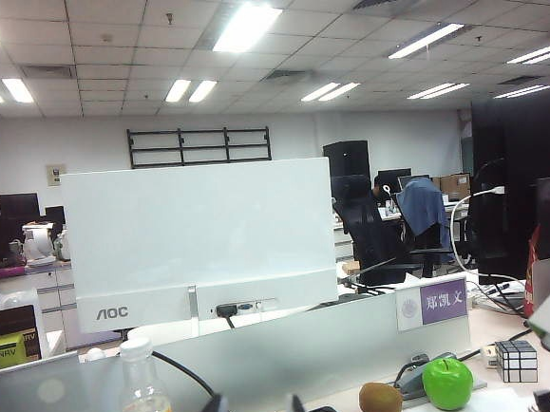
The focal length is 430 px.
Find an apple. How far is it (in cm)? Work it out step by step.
Pixel: (446, 377)
Opposite edges: (447, 358), (447, 409)
Size in the image = 409 - 358 = 51 px
True size ~ 8.0 cm
Depth = focal length * true size / size in the image = 430 * 8.0 / 51 = 67.5 cm
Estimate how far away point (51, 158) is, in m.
6.018
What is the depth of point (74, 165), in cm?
609.9
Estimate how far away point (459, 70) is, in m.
5.738
